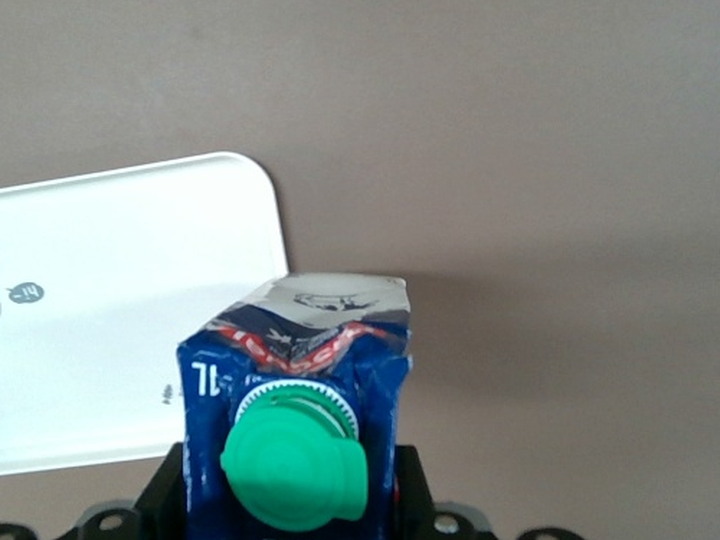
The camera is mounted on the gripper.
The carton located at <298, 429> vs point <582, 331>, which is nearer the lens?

The carton located at <298, 429>, by the look of it.

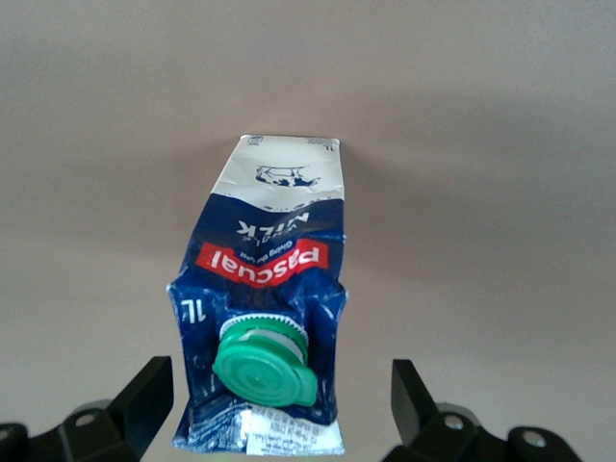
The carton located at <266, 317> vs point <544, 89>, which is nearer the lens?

The carton located at <266, 317>, by the look of it.

